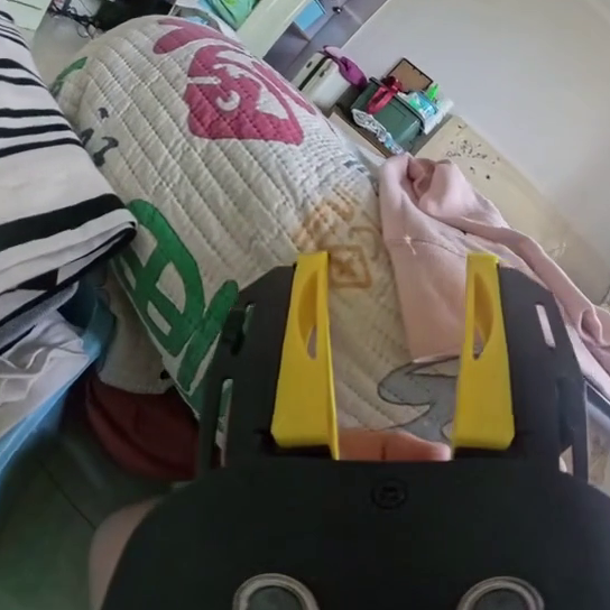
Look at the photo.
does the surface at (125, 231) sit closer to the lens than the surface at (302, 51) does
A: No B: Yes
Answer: B
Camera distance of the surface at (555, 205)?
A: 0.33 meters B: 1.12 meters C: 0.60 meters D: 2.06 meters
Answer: D
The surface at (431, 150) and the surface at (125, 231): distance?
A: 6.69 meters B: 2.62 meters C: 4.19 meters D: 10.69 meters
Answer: B
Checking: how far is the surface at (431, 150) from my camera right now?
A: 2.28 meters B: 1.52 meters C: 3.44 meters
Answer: A
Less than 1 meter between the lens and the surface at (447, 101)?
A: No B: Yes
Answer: A
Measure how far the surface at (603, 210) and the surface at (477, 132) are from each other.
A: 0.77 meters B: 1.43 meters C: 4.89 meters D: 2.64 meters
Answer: B
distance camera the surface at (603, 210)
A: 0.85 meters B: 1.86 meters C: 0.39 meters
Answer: B
